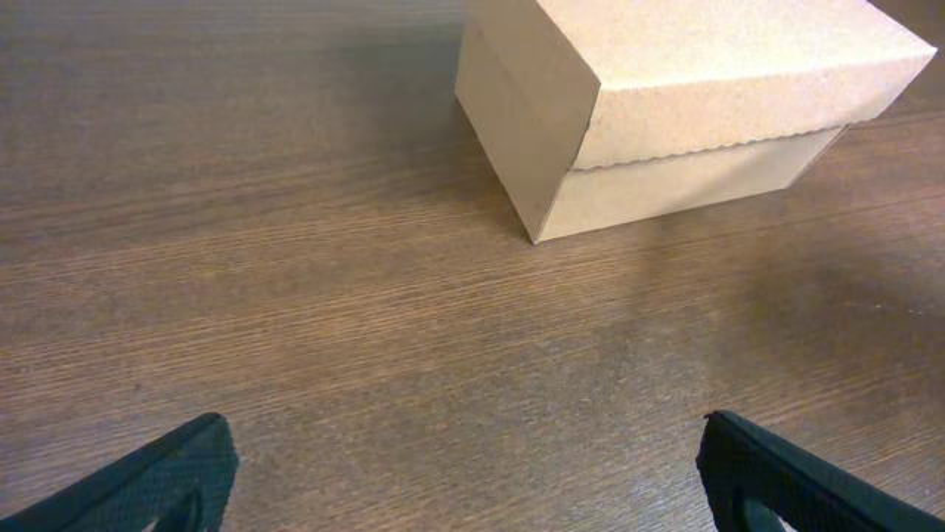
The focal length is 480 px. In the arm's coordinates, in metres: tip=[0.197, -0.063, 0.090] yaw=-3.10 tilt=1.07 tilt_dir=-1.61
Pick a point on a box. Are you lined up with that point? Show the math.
Box: at (654, 108)
Going straight down, the gripper lands at: (429, 513)
Error right in the picture ≈ 0.076 m
Error up in the picture ≈ 0.137 m
Picture right, in the arm's axes = (cos(yaw), sin(yaw)) = (cos(-3.10), sin(-3.10)) = (-0.999, -0.042)
Picture up, in the arm's axes = (-sin(yaw), cos(yaw)) = (0.042, -0.999)
Move = error right · picture right + error up · picture up = 0.076 · (-0.999, -0.042) + 0.137 · (0.042, -0.999) = (-0.070, -0.140) m
Target = tip + move = (0.197, -0.063) + (-0.070, -0.140) = (0.127, -0.203) m
Distance to move = √((-0.070)² + (-0.140)²) = 0.157 m
Lined up (within 0.02 m)? 0.157 ≥ 0.02, so no
